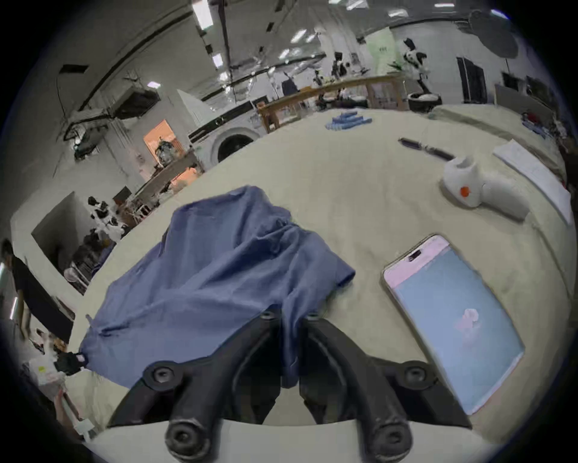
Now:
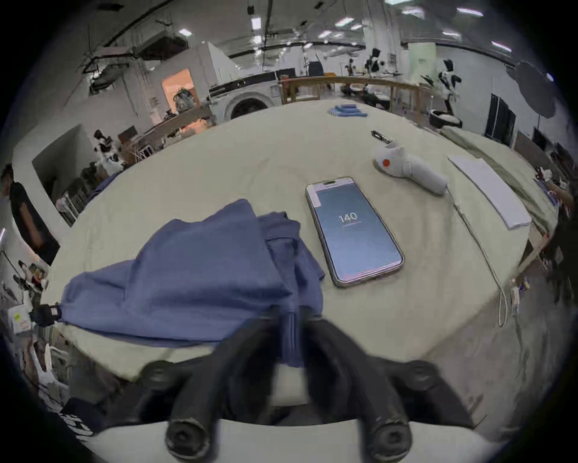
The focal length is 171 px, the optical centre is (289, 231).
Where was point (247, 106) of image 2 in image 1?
[232, 144]
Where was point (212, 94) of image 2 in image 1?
[192, 139]
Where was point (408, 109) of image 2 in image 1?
[385, 102]
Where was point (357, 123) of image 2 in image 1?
[367, 131]
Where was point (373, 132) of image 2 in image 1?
[402, 141]
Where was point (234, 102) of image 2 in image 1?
[217, 142]
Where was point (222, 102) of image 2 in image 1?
[205, 145]
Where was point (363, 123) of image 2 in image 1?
[377, 130]
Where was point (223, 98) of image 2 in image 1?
[205, 141]
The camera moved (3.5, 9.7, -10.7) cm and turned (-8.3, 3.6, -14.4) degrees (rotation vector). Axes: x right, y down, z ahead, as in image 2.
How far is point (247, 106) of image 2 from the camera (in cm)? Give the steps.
Same point in image 1: (232, 144)
Lens distortion: too large to triangulate
Depth by eye ≈ 122.2 cm
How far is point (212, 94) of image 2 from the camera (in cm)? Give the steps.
Same point in image 1: (192, 139)
Lens distortion: too large to triangulate
Depth by eye ≈ 105.0 cm
